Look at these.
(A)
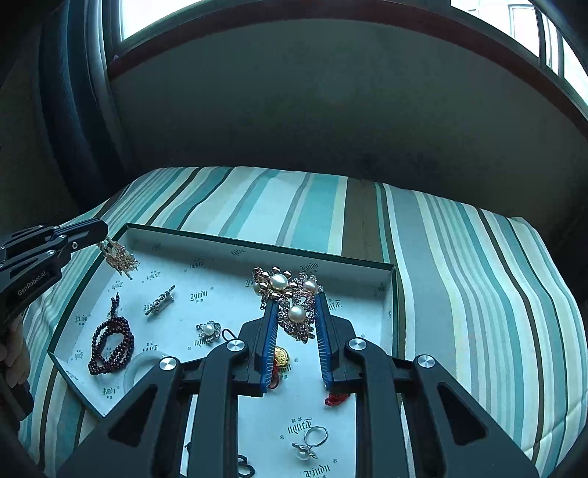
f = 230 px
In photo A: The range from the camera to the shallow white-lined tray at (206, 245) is 8.8 inches.
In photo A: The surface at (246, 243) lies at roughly 8.3 inches from the camera.
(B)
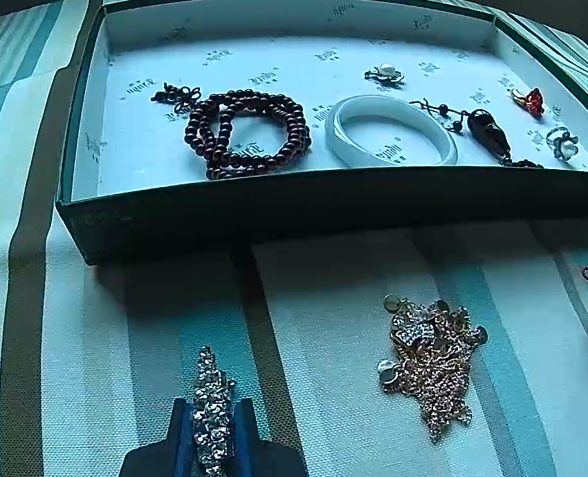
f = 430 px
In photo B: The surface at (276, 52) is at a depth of 10.7 inches.
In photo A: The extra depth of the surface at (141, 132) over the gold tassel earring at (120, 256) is 17.1 inches.
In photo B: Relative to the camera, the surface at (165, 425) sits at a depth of 4.5 inches.
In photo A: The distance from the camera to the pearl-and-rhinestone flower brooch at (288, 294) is 4.8 inches.
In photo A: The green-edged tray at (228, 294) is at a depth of 8.2 inches.
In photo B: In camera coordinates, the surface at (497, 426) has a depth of 5.0 inches.
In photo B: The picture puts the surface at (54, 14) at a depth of 14.8 inches.
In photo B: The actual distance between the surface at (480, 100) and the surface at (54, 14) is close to 16.8 inches.
